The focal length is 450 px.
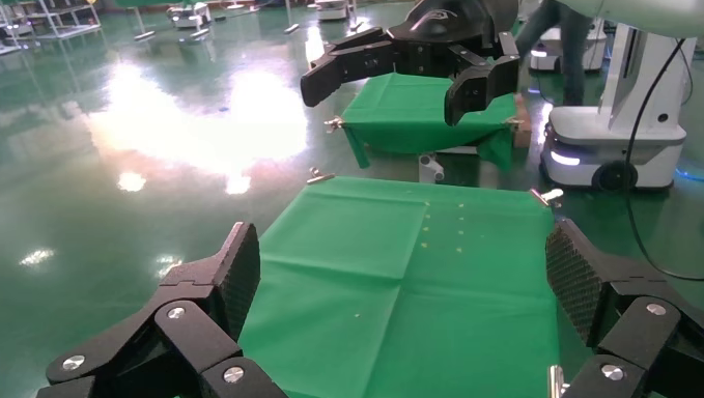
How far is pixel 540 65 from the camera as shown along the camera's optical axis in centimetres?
369.2

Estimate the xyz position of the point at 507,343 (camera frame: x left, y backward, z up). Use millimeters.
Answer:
(-233, -658, -217)

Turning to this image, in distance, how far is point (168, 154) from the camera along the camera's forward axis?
104.13 inches

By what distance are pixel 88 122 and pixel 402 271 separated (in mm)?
2988

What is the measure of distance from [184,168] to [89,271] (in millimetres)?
833

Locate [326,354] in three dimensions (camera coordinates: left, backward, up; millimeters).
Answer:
(37, -654, -228)

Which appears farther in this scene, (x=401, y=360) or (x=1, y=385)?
(x=1, y=385)

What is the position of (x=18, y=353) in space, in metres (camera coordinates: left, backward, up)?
(1.083, -1.492, -0.505)

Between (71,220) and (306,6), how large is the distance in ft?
15.019

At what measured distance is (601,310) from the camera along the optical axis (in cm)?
11.6

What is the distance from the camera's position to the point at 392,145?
145.5cm

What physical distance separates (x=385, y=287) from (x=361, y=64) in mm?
506

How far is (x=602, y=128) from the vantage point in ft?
6.246

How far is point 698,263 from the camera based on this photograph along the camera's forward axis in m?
1.509

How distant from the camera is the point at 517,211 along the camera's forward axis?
0.939m

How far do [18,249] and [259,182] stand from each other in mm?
1065

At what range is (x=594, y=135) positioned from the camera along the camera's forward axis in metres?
1.867

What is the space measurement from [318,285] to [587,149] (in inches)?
62.53

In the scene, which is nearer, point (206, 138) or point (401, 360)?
point (401, 360)

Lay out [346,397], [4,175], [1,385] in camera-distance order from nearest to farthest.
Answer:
[346,397] < [1,385] < [4,175]

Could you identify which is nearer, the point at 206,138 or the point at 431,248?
the point at 431,248

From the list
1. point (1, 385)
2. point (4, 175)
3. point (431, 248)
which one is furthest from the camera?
point (4, 175)

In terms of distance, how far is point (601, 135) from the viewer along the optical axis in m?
1.857
